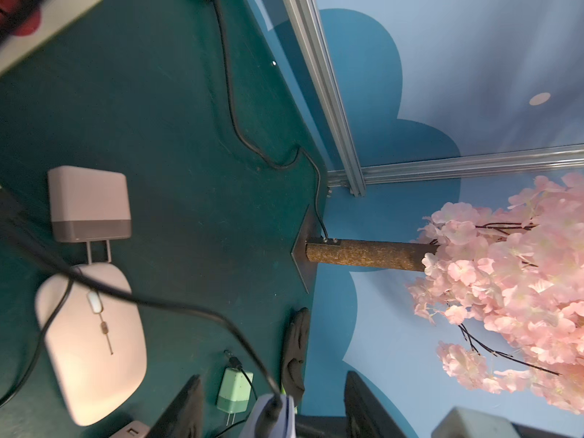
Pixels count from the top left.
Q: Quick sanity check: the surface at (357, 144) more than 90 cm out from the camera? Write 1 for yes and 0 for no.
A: 0
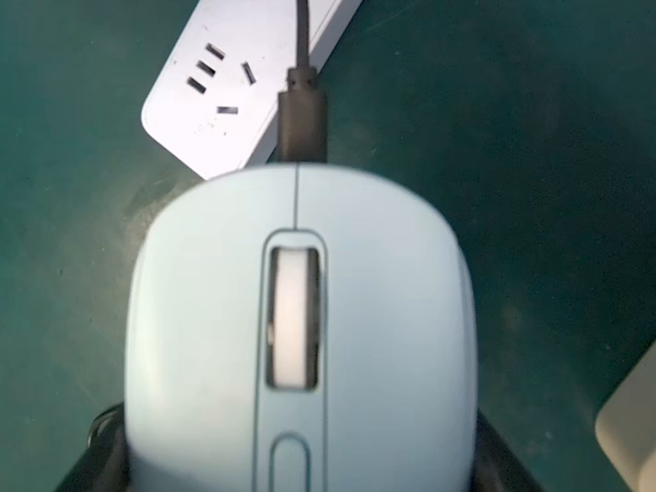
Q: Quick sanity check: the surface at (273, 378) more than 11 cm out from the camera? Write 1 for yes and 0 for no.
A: 0
